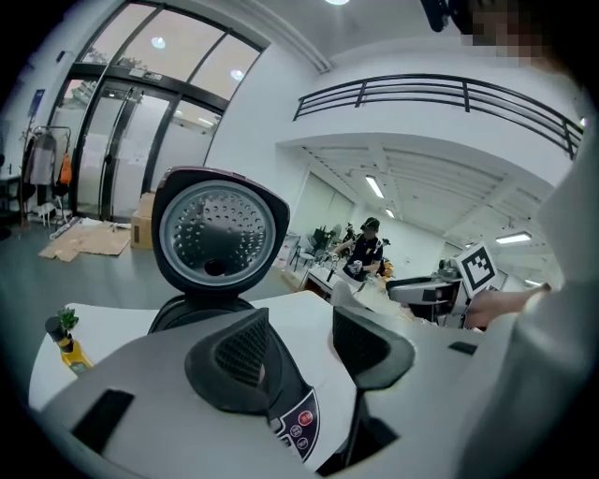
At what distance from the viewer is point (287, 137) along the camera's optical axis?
2.425m

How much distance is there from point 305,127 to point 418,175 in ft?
7.375

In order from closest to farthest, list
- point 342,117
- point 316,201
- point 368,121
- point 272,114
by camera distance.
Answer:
1. point 368,121
2. point 342,117
3. point 272,114
4. point 316,201

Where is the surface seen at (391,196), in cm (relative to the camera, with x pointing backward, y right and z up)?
(-361.4, 263.4, 123.2)

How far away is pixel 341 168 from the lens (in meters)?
3.611

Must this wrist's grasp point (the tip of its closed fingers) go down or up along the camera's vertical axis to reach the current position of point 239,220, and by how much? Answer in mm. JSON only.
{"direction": "up", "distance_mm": 91}

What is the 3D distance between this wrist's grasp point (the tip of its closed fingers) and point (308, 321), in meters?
0.587

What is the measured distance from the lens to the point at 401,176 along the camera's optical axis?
243.8 centimetres

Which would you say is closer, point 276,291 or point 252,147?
point 276,291

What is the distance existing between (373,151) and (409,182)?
140.6cm

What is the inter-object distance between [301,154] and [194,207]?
12.163ft

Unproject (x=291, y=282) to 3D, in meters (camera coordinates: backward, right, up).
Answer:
(-2.495, -0.171, -0.779)

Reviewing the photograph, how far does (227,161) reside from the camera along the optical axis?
7.620 ft

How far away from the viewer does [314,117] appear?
1992 millimetres

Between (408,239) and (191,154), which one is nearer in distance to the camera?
(191,154)

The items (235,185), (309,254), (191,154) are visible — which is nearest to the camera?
(235,185)

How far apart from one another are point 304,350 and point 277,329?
0.425ft

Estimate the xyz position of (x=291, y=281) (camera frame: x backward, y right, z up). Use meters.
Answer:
(-2.551, -0.175, -0.778)

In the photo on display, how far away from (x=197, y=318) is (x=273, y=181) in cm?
325.6

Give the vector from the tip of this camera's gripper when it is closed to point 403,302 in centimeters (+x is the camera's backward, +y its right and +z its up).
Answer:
(-8.7, 16.6, -5.5)

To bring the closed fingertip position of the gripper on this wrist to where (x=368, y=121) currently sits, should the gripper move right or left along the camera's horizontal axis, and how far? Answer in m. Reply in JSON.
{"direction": "right", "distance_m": 0.827}

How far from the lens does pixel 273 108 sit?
2.338 metres

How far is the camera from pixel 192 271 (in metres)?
0.256

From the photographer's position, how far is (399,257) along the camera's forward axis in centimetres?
492.0

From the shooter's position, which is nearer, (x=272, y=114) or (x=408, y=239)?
(x=272, y=114)

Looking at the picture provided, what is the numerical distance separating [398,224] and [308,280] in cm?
502.2

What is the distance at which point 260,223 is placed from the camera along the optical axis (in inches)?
11.42
